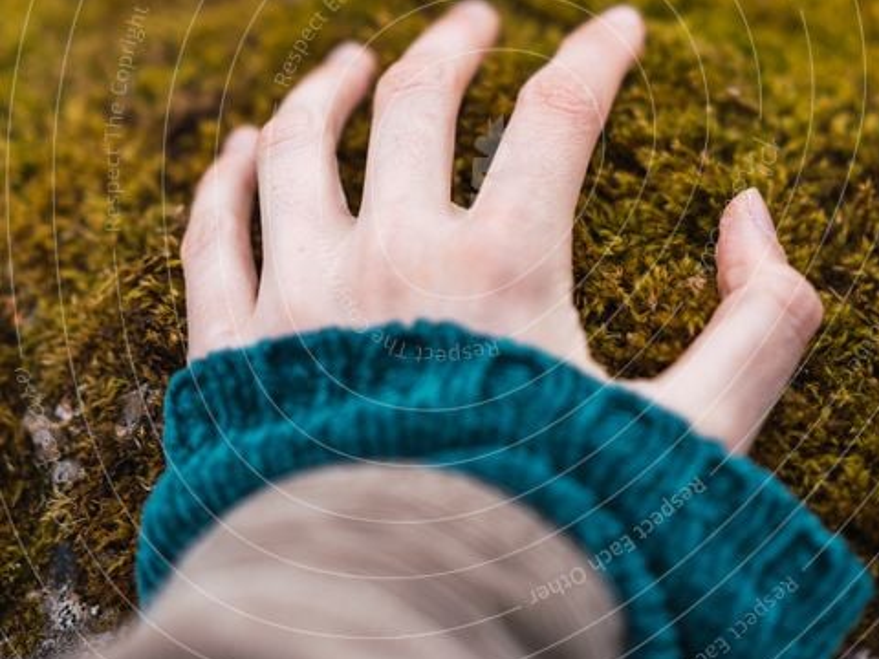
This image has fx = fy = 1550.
Q1. From this vantage point, how far off is the teal knitted cuff? Reply in plain English.
A1. Maybe 275 millimeters.

